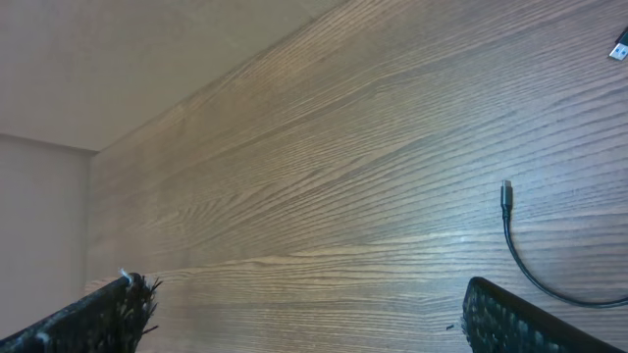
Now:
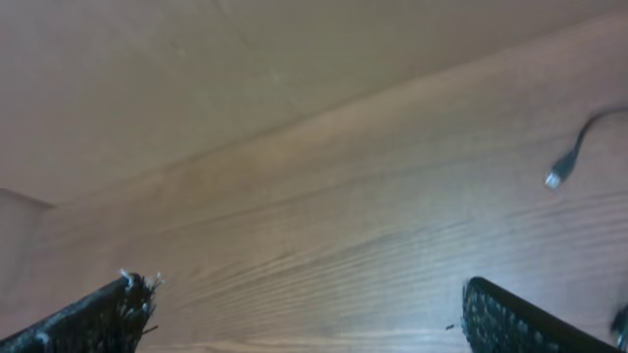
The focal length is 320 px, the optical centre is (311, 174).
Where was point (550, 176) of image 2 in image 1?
[617, 46]
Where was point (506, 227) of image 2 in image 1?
[554, 117]
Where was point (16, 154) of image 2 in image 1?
[42, 109]
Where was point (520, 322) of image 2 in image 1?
on the gripper
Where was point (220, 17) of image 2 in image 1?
out of view
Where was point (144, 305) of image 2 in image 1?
on the gripper
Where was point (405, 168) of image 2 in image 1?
[434, 62]
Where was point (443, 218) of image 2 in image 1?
[479, 114]
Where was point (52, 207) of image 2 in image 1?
[94, 153]
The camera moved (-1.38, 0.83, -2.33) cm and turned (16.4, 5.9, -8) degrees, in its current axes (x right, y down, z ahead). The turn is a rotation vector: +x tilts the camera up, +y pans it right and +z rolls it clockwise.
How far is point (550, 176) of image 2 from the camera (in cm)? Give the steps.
Match in image 1: (617, 46)
Lens distortion: small
Corrected for the turn = (617, 46) rotated by (-16.4, -5.9, 8) degrees = (554, 185)
Disparity in y = 185 - 176 = 9 px, too small to triangulate
Depth ≈ 37.9 cm
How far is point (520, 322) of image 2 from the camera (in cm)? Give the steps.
Match in image 1: it moves with the camera, so can't triangulate
Depth ≈ 7.0 cm
